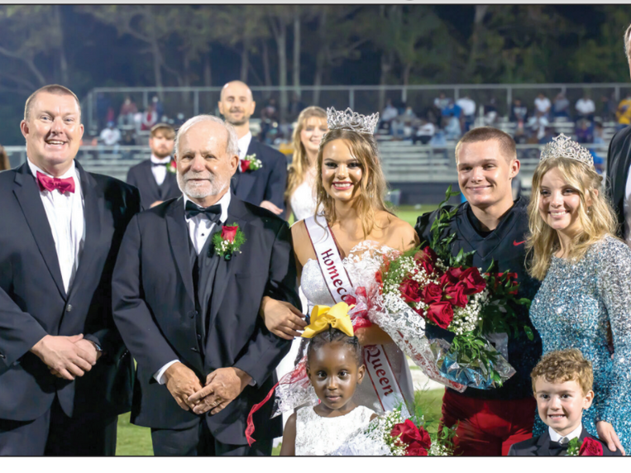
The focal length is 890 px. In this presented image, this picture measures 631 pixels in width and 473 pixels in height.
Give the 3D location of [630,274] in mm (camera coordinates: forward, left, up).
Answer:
(3057, -1109, -133)

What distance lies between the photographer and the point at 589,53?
22.6m

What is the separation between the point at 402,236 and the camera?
3.50m

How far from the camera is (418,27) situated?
24563mm

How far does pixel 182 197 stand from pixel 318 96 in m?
18.7

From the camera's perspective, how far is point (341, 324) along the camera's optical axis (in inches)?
129

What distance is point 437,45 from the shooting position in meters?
24.7

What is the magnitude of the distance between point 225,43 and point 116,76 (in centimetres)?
319

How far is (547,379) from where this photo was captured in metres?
3.11

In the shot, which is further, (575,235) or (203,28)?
(203,28)

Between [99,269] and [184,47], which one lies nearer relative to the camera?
[99,269]

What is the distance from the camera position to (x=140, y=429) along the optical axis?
5287mm

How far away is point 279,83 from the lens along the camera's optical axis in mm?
24079

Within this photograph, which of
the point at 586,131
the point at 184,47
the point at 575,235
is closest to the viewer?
the point at 575,235

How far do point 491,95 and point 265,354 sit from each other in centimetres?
1901

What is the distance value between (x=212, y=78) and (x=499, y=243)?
21680 mm

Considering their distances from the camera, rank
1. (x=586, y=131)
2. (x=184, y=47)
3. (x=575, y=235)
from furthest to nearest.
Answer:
(x=184, y=47), (x=586, y=131), (x=575, y=235)

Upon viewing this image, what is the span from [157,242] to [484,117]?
1875 centimetres

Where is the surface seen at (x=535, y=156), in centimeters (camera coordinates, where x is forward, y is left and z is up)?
(2040, -513, 186)

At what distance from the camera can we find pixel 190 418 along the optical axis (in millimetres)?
3442

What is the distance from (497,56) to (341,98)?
5.03 meters

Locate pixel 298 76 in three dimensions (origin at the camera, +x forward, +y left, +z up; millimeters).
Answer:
(24136, 443, 4340)

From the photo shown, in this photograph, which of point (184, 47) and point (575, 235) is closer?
point (575, 235)
